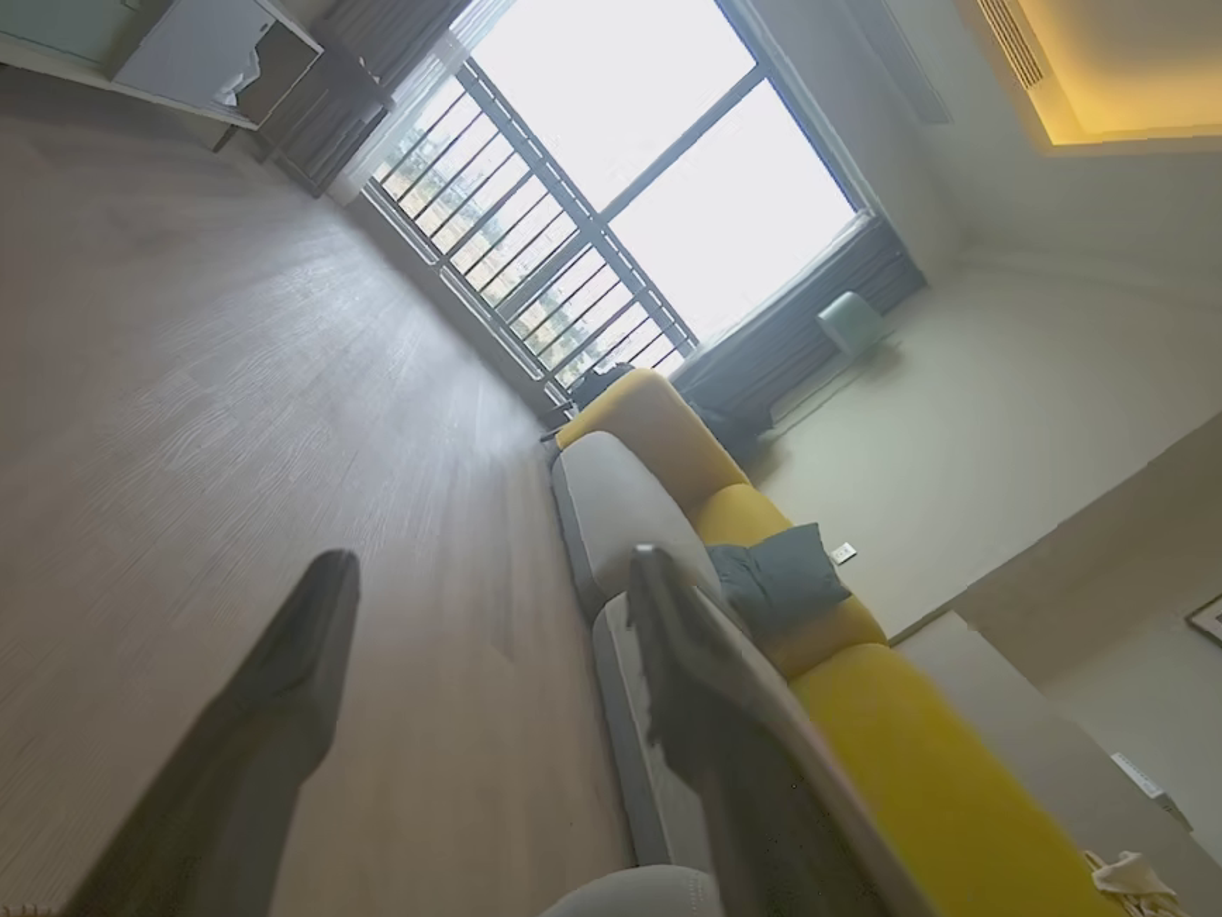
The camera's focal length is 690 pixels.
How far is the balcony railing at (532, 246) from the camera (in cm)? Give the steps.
True span ~ 78.0 cm
Opposite edges: (468, 301), (586, 201)
Span in pixels = sqrt((586 - 468)**2 + (301 - 201)**2) = 155 px
Distance = focal length * true span / span in pixels = 690 * 78.0 / 155 = 347.2 cm
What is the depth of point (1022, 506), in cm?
208.5
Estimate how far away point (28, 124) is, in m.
1.37
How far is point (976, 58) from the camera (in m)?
2.53
